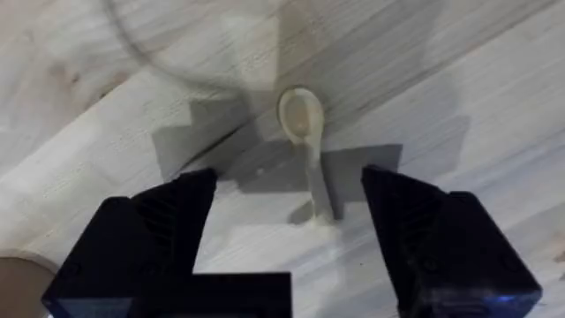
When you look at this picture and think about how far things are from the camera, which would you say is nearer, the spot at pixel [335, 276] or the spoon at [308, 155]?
the spoon at [308, 155]

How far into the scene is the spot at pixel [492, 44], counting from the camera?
6.7 inches

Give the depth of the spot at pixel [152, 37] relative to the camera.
6.4 inches

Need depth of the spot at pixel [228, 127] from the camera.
7.4 inches

